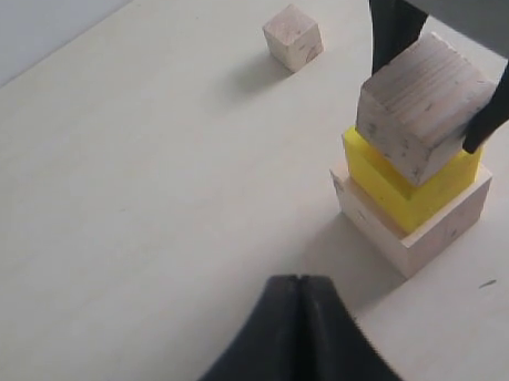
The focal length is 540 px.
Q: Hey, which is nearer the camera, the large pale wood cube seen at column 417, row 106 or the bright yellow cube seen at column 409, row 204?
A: The large pale wood cube.
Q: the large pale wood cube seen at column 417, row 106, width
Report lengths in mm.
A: Around 64mm.
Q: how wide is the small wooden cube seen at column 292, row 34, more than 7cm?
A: No.
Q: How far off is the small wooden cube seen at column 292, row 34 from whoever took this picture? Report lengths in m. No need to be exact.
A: Around 0.51m.
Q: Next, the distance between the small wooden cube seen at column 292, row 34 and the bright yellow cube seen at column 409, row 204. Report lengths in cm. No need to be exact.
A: Around 25cm.
